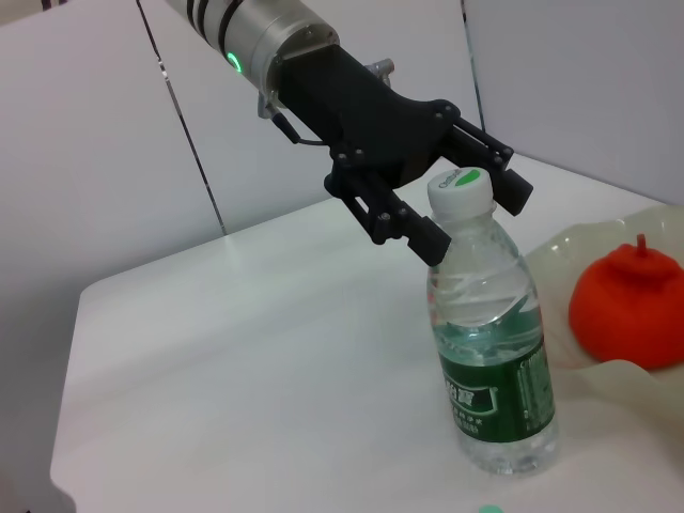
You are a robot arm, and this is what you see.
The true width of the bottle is two inches.
